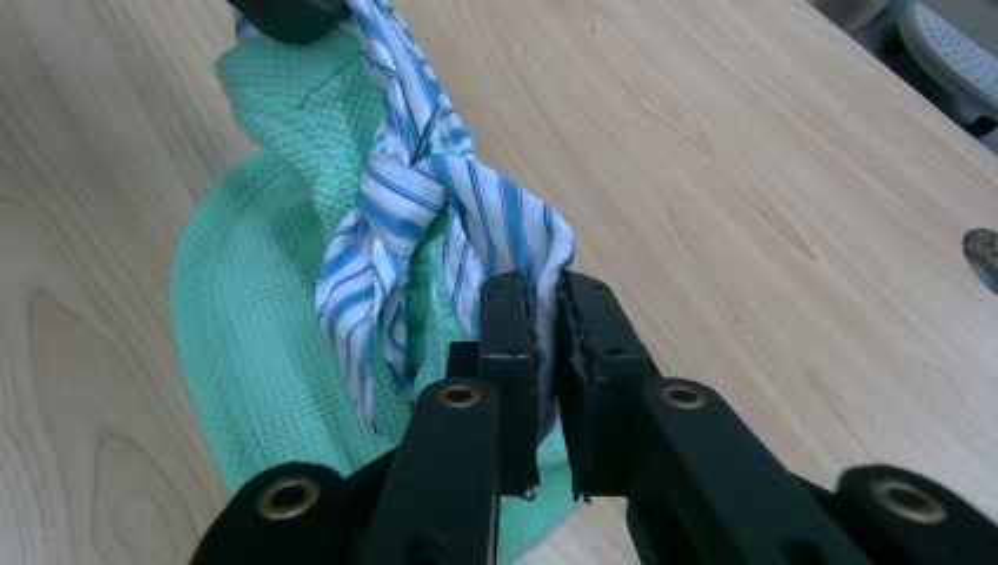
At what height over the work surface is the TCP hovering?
7.6 cm
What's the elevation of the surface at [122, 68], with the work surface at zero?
0.0 cm
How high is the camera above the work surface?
17.4 cm
